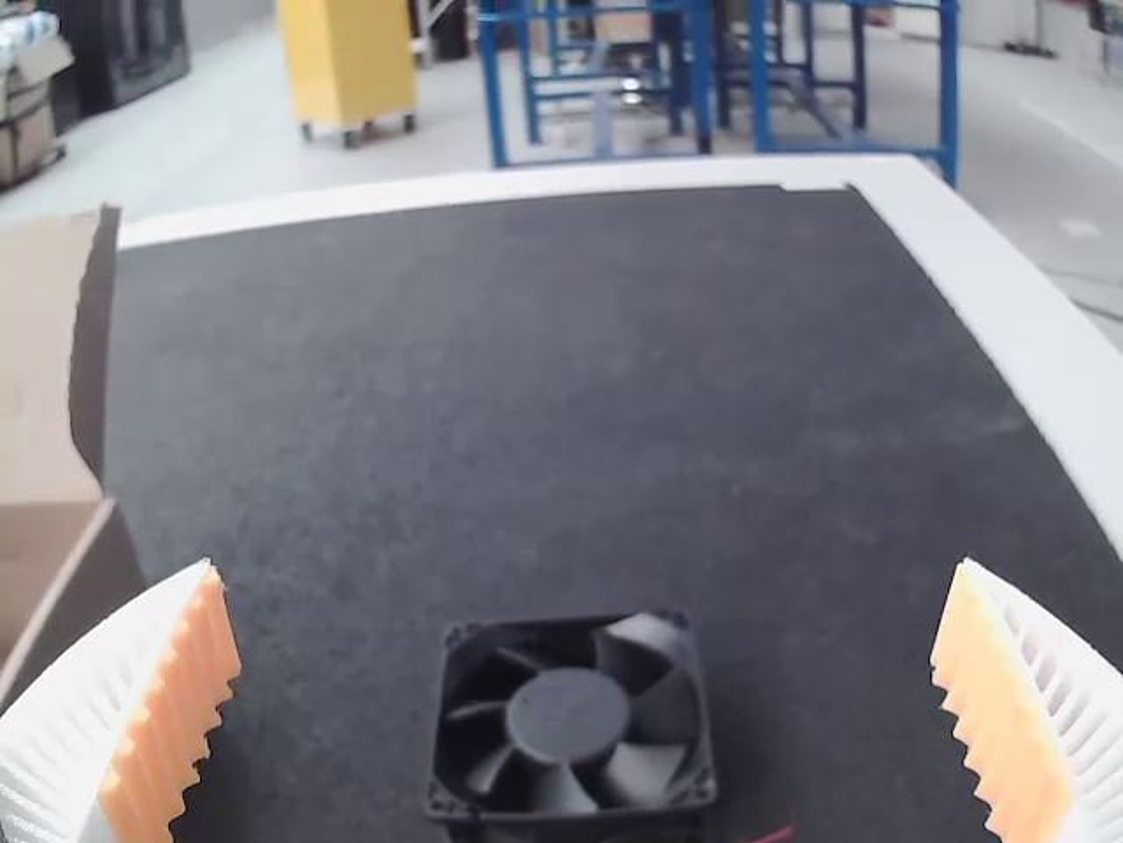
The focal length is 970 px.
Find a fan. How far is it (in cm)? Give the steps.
Location: (571, 719)
Edge pixels: (437, 730), (705, 711)
Size in the image = √((705 - 437)² + (730 - 711)²) = 269 px
Real size ≈ 9.1 cm
Depth = focal length · real size / size in the image = 970 · 9.1 / 269 = 32.8 cm
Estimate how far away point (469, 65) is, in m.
5.550
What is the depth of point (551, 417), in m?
0.557
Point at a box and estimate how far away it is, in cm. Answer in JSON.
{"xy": [60, 443], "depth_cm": 34.5}
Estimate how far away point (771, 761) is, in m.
0.323
